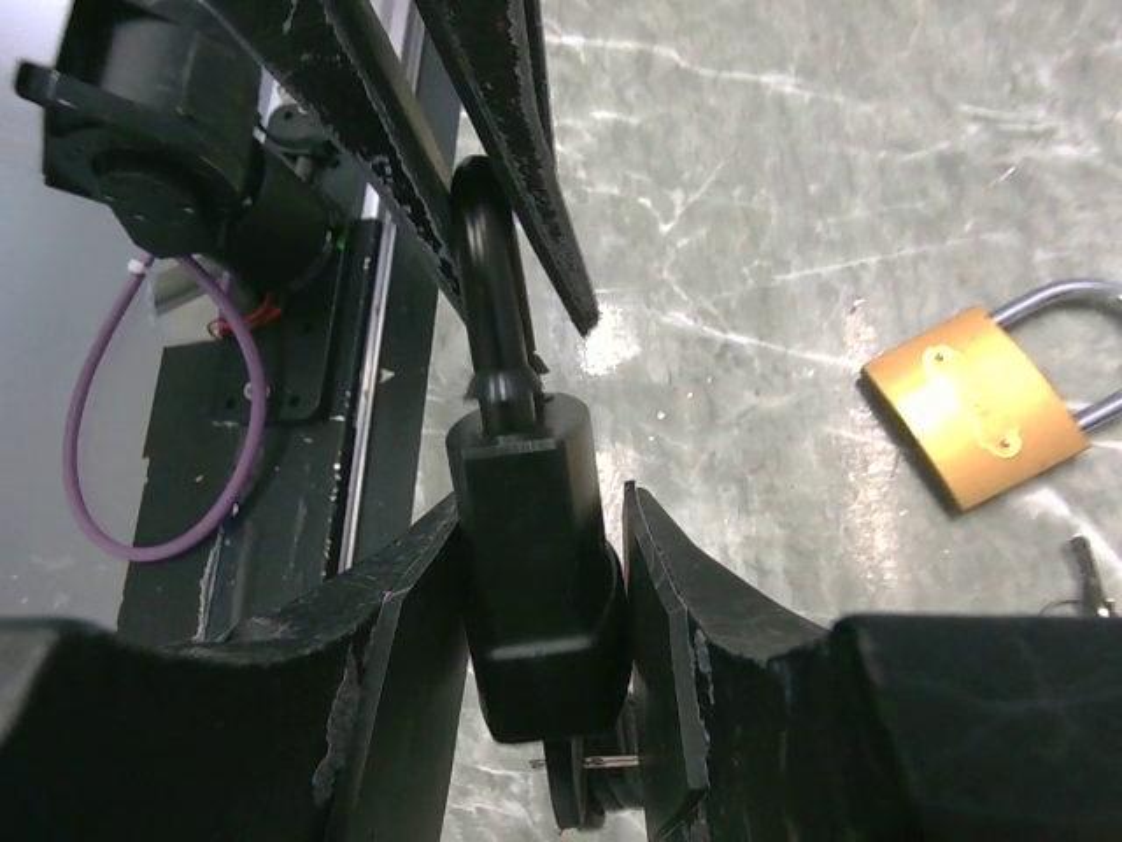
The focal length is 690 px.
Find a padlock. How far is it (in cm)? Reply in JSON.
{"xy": [987, 420], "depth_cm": 25.2}
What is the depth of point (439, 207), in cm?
10.3
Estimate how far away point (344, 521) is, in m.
0.340
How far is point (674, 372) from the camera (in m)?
0.309
